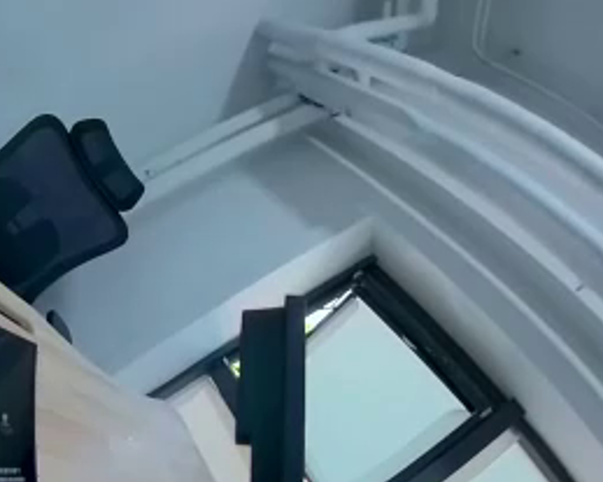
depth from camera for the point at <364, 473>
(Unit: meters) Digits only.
1.22

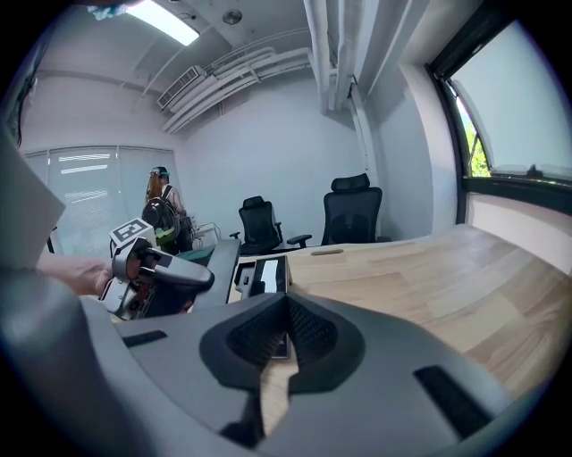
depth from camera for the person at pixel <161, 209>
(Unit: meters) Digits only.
0.88

